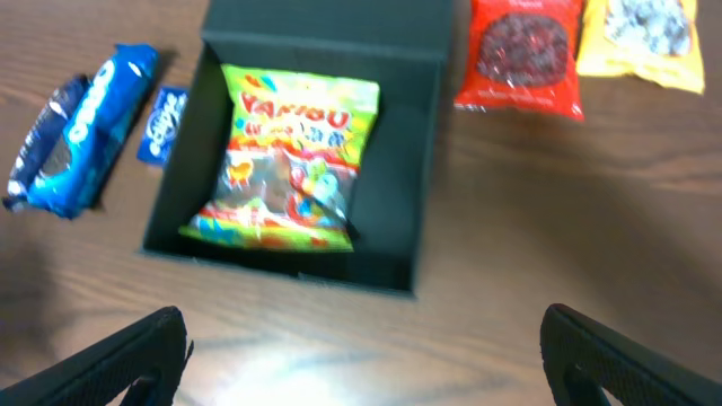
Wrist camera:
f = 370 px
Question: If a laser dot intended for the yellow packet seen at (x=640, y=40) fell on the blue packet seen at (x=164, y=120), would the dot be off to the left or right of where it should be?
Answer: left

Question: If the yellow packet seen at (x=640, y=40) were spun around to face directly toward the blue packet seen at (x=164, y=120), which side of the picture would it be facing, right or left?
Answer: left

Question: Trimming the image upward from its lower edge, which of the yellow packet seen at (x=640, y=40) or the blue packet seen at (x=164, y=120) is the first to be trimmed off?
Answer: the blue packet

Question: If a gradient fades the image to black at its top edge, which of the blue packet seen at (x=164, y=120) or the yellow packet seen at (x=640, y=40) would be dimmed more?
Answer: the yellow packet

